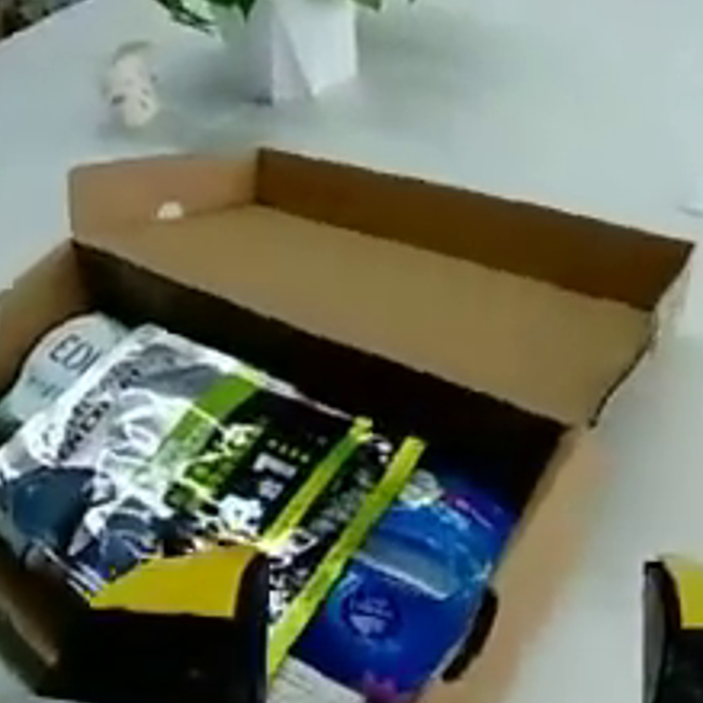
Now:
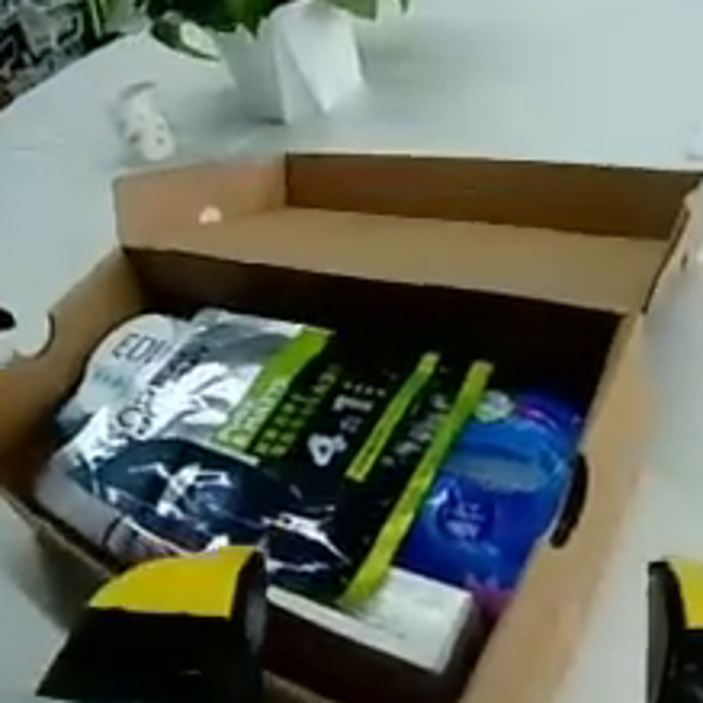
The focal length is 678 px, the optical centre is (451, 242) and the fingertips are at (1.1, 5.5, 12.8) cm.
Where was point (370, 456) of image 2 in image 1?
[285, 528]
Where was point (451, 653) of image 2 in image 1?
out of view
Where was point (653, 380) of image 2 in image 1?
[603, 467]
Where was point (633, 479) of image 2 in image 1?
[551, 594]
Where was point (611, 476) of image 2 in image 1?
[528, 591]
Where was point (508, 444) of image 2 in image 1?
[427, 538]
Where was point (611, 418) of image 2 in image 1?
[548, 518]
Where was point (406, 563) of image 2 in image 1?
[304, 654]
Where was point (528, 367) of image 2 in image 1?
[464, 448]
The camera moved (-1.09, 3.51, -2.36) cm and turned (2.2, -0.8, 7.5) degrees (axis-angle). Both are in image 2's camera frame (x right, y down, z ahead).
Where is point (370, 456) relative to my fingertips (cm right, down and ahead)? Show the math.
Match in image 1: (285, 528)
Lens distortion: too large to triangulate
Depth by eye ≈ 22.7 cm
Right of the camera ≈ -2.9 cm
Down from the camera ≈ 7.5 cm
From the fingertips = (right, down, depth) − fingertips = (-2.9, 7.5, 22.7) − (1.1, 5.5, 12.8) = (-4.0, 2.0, 9.9) cm
Would the fingertips close on that exact spot? no
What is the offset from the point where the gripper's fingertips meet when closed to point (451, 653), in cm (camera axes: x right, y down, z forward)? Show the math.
Match in image 1: out of view, so can't triangulate
Depth by eye ≈ 16.2 cm
Right of the camera ≈ 0.0 cm
Down from the camera ≈ 11.3 cm
From the fingertips = (right, down, depth) − fingertips = (0.0, 11.3, 16.2) − (1.1, 5.5, 12.8) = (-1.1, 5.8, 3.4) cm
Would the fingertips close on that exact spot? no
